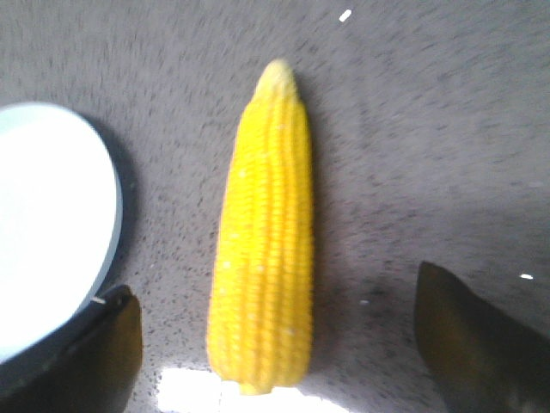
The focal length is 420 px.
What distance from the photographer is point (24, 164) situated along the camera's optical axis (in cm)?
31.4

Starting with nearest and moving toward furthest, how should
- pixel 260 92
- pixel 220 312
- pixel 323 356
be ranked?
pixel 220 312, pixel 323 356, pixel 260 92

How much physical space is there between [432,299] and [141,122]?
0.25 m

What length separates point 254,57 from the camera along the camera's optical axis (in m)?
0.30

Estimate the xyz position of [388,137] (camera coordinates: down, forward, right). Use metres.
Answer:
(-0.035, 0.252, 0.069)

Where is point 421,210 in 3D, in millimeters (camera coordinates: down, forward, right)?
(8, 234, 82)

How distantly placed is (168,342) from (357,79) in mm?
197

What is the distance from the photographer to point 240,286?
198 millimetres

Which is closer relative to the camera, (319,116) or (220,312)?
(220,312)

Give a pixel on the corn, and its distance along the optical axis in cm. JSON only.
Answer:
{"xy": [265, 233], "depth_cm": 20.4}

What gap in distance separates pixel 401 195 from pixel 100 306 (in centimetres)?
18.2

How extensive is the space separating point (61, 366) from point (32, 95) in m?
0.32

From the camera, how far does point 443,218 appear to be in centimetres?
22.9

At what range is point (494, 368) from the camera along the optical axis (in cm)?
8.1

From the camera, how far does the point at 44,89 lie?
1.114 feet

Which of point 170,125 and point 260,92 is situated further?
point 170,125

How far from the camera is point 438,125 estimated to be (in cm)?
24.6

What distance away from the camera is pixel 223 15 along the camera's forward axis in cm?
31.7
